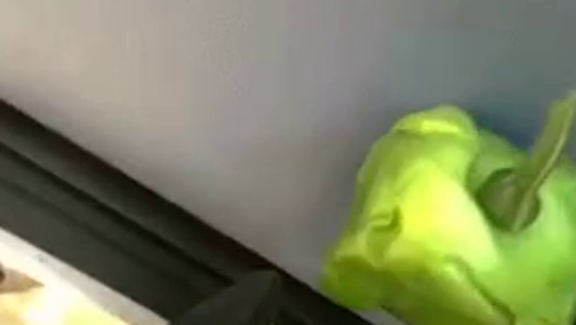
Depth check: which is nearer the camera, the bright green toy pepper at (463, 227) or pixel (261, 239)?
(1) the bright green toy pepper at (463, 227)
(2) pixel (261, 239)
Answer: (1)
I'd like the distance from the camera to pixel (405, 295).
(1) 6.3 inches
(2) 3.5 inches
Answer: (2)
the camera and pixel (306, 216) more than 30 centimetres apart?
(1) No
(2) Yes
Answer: (1)
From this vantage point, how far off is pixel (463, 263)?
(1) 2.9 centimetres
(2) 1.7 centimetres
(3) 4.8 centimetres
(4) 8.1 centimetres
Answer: (4)
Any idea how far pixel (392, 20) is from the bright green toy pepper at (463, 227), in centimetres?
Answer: 2.5 centimetres
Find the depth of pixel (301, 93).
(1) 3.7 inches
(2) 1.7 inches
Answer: (1)
